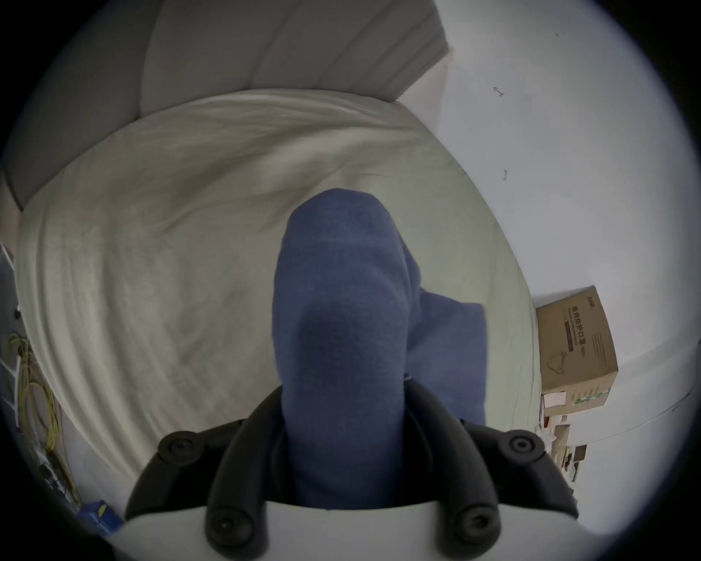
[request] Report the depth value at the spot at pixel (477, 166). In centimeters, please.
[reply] Close to 75.1 centimeters.
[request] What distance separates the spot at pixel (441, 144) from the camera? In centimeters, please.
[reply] Around 71.9 centimeters.
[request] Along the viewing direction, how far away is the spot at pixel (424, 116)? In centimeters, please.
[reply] That's 70.4 centimeters.
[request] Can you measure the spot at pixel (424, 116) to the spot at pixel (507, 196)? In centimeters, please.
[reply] I get 54.4 centimeters.
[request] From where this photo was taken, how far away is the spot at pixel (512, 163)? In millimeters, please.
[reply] Approximately 649 millimeters.
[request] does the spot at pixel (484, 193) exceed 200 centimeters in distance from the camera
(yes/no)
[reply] no
